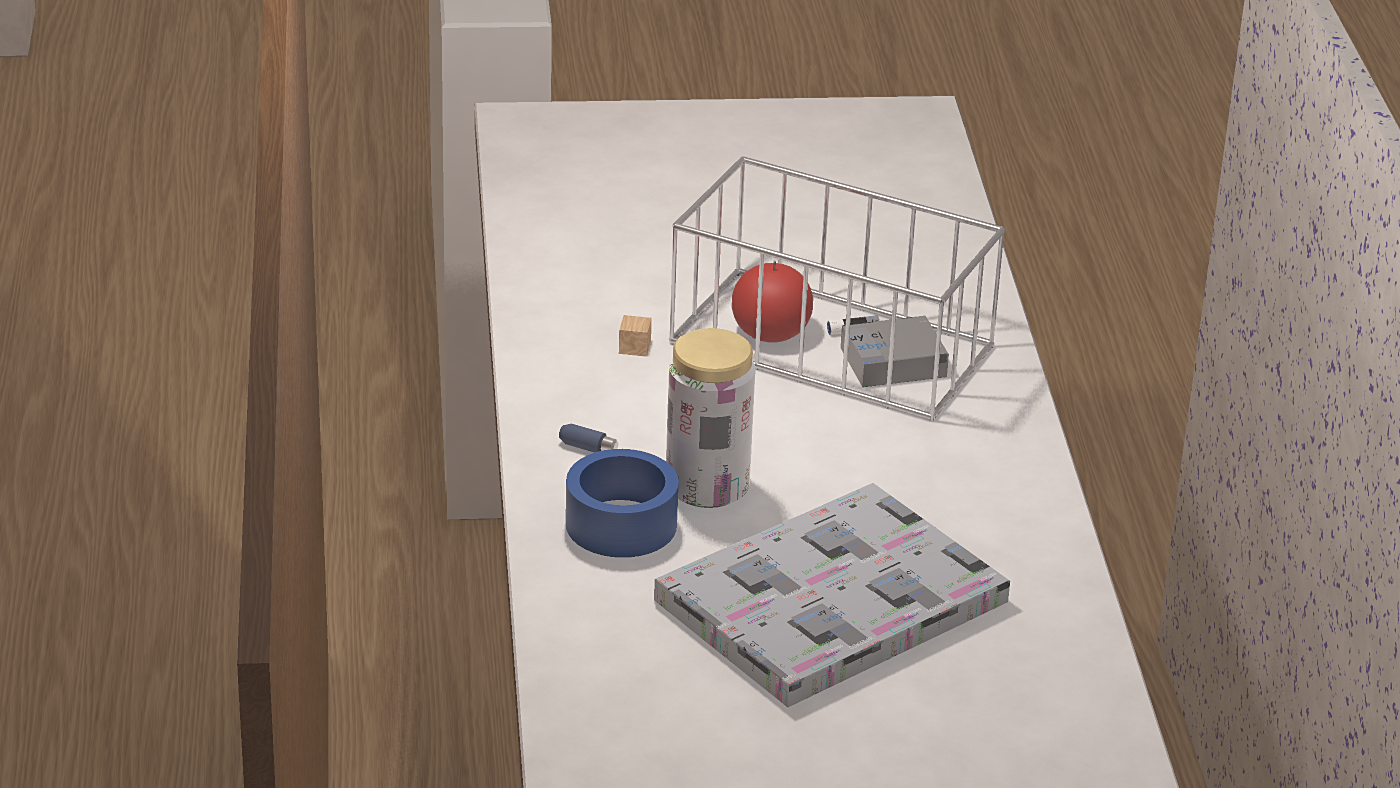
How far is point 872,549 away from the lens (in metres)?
2.908

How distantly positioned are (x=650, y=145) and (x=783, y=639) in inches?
35.19

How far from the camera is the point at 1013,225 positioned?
4.959 metres

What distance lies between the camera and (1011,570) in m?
2.930

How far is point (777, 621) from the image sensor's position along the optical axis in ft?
9.241

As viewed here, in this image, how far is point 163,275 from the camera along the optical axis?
4762 mm

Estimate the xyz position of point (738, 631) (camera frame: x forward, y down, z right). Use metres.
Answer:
(2.803, 0.200, 0.032)

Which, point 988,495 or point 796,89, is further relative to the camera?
point 796,89

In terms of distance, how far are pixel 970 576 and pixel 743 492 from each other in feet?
0.783

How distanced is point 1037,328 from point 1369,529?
1523 mm

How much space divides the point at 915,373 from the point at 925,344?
0.102 ft

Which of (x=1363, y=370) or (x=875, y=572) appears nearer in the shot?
(x=875, y=572)

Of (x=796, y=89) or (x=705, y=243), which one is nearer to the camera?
(x=705, y=243)

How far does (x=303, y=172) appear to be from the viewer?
130.21 inches

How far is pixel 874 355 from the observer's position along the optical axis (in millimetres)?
3165

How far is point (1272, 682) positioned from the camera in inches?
141.37

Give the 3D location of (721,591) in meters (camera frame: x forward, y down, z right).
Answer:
(2.849, 0.169, 0.018)

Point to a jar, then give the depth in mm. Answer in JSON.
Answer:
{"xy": [711, 416], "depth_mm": 2932}
